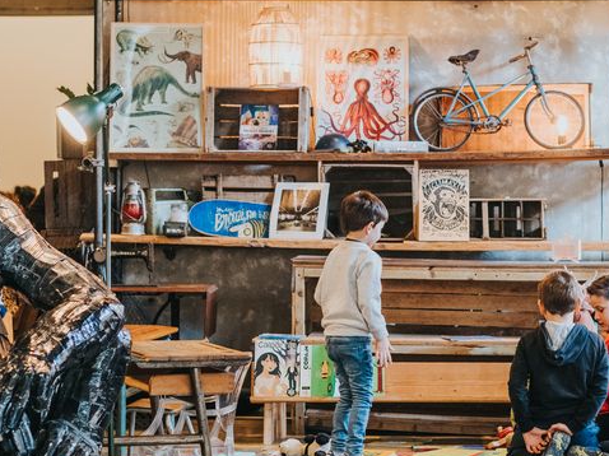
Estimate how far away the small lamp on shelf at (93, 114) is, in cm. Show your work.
Endpoints: (58, 91), (122, 91)
True size ≈ 24.8 cm
Apparent size = 122 - 58 = 64 px
Focal length ≈ 1350 px
Depth = focal length · true size / apparent size = 1350 · 24.8 / 64 = 523.1 cm
